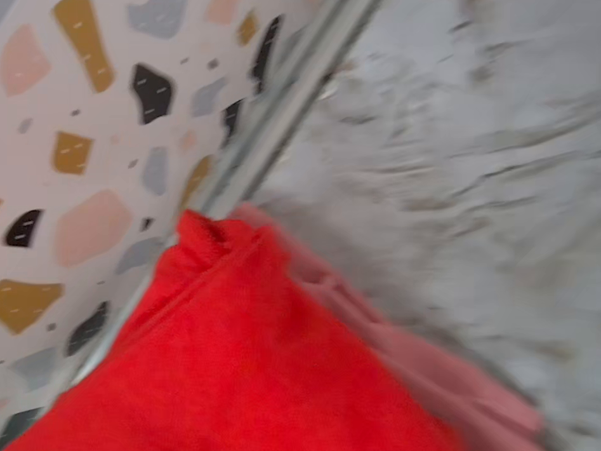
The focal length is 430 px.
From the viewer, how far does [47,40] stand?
196 mm

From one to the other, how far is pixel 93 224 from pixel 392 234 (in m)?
0.196

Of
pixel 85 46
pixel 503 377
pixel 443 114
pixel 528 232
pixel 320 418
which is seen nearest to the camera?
pixel 320 418

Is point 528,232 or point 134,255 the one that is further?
point 134,255

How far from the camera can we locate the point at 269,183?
29.2 cm

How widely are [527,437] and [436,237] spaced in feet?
0.342

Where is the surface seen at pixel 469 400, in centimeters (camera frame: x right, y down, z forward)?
(8.0, 8.1, 22.2)

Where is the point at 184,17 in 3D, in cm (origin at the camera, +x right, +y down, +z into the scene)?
(-7.6, -12.3, 27.2)

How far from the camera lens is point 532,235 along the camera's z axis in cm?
26.3

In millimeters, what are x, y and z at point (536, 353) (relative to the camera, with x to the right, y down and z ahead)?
(119, 63, 244)

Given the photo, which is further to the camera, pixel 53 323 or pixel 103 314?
pixel 103 314

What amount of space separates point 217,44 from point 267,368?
219 mm

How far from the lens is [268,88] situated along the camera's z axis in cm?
33.1

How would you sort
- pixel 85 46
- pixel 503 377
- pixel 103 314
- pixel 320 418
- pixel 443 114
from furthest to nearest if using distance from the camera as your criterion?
pixel 103 314, pixel 443 114, pixel 503 377, pixel 85 46, pixel 320 418

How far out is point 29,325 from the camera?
26.0cm

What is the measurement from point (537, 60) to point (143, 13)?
0.773ft

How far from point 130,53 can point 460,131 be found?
0.203 meters

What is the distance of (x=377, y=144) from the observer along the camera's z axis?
0.291 meters

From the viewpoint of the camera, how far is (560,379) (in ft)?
0.786

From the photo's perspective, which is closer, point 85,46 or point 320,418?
point 320,418

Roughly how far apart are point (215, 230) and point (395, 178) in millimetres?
119

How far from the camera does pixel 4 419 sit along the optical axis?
0.897 feet

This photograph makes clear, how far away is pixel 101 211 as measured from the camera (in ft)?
0.910
